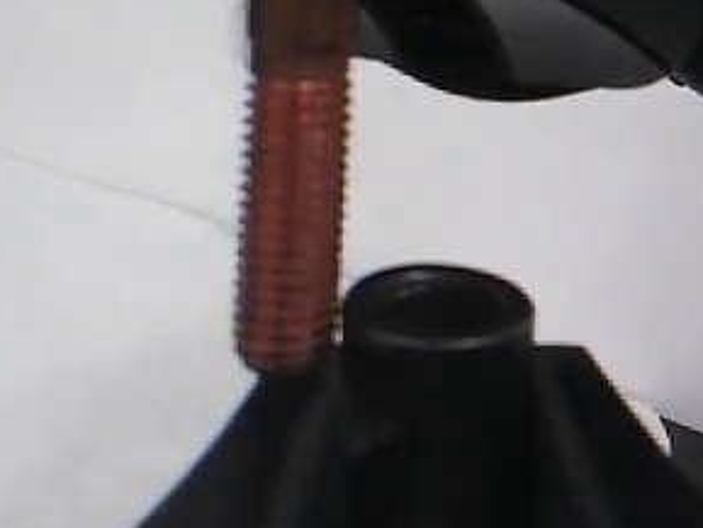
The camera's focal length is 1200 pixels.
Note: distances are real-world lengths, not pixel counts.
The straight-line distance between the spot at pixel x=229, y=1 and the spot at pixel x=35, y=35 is 127 mm.
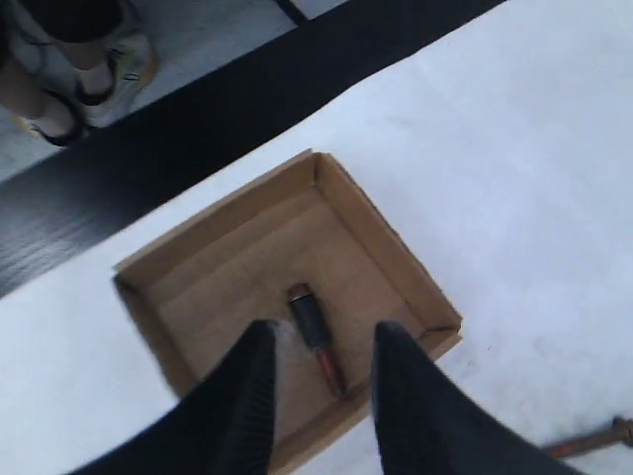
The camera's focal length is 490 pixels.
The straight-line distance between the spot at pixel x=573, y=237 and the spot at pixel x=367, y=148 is 181 mm.
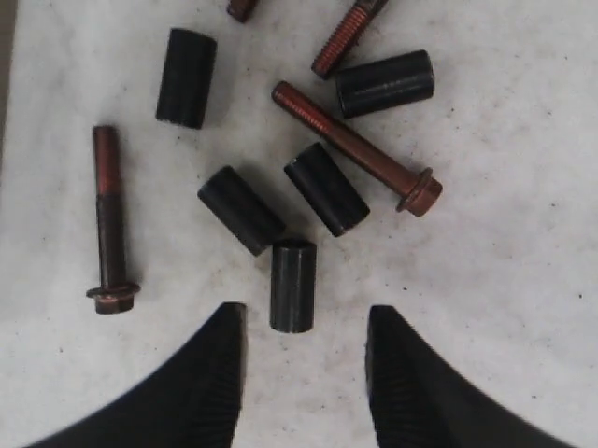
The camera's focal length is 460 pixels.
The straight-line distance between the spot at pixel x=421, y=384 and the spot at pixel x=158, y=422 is 42 mm.
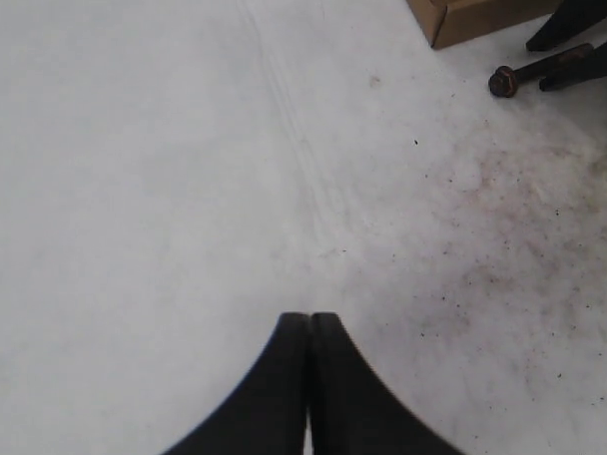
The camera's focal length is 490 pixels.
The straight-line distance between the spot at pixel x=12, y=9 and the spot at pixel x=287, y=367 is 403 mm.
